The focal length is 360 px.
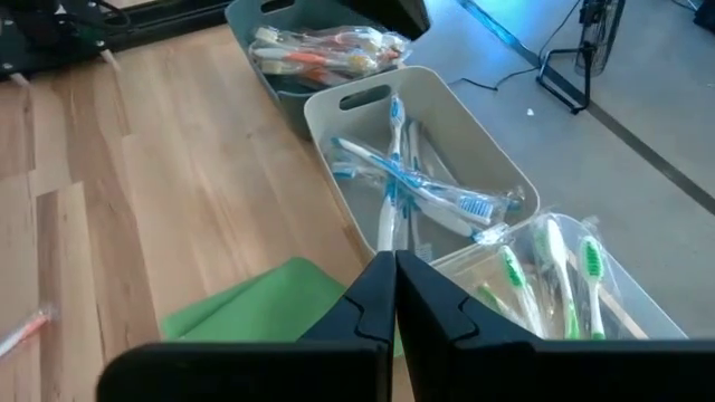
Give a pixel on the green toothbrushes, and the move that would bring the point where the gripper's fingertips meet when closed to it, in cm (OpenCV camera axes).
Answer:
(558, 249), offset (12.3, 1.5, 13.9)

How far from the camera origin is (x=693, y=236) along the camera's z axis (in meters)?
1.325

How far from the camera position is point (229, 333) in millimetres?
286

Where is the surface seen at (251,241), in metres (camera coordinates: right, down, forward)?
(-0.108, 0.039, 0.345)

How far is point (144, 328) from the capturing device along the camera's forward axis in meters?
0.299

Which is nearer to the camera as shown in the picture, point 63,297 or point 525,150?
point 63,297

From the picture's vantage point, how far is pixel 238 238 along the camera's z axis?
1.136 feet

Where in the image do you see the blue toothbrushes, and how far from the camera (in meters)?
(408,183), 0.317 meters

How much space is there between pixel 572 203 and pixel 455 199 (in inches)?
51.96

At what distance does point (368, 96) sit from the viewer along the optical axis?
1.205 ft

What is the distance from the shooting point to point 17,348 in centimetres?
28.8

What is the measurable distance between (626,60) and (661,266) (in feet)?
3.935

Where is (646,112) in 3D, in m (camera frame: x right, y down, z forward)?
(1.318, -0.414, 1.672)

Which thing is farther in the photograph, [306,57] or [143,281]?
[306,57]

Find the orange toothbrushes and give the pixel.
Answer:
[318,47]

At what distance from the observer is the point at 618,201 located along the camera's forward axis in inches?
55.10

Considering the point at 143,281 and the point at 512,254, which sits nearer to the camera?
the point at 512,254

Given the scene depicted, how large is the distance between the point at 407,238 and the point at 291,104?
0.174 metres

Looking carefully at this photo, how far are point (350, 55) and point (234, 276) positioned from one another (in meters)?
0.247

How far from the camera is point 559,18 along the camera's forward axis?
2076 millimetres
